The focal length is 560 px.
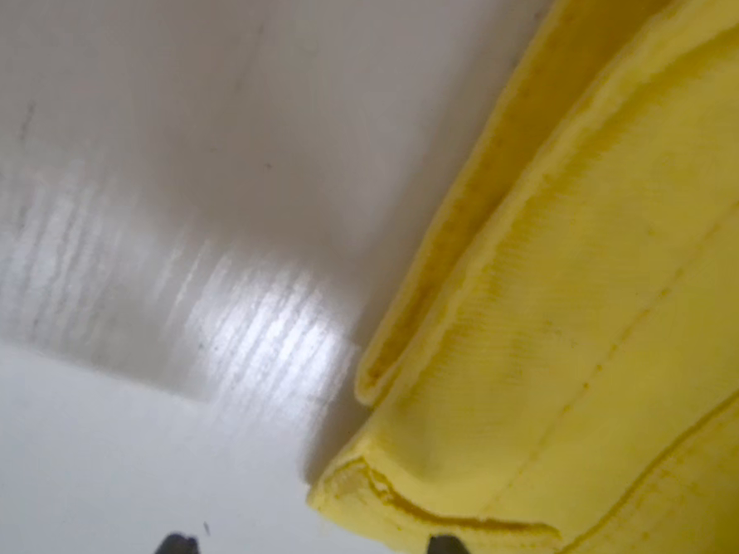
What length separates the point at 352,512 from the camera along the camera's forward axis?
0.126 m

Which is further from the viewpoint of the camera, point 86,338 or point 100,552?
point 100,552

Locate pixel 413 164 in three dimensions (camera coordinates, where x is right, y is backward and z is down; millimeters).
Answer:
(7, -102, -19)

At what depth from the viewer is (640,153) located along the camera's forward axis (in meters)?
0.090

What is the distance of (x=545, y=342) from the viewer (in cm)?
10.6

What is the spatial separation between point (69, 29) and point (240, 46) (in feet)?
0.085

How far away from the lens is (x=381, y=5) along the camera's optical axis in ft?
0.287

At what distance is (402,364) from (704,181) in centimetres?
5.8

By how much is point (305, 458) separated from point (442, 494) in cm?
3.1

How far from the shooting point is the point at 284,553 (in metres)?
0.140

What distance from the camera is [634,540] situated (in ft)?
0.449

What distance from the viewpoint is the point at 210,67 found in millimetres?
86

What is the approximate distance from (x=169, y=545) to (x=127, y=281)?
43 mm

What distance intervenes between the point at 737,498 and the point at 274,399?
0.106 metres

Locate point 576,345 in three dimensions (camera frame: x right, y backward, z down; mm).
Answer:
(38, -108, 12)

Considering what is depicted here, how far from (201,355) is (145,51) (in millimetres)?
55

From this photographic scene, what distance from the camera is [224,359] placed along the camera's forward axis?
4.40 inches

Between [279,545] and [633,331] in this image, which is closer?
[633,331]

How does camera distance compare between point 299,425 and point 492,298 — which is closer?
point 492,298

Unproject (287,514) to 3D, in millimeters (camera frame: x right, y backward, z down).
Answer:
(-20, -135, 53)

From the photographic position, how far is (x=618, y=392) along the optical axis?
11.6 centimetres
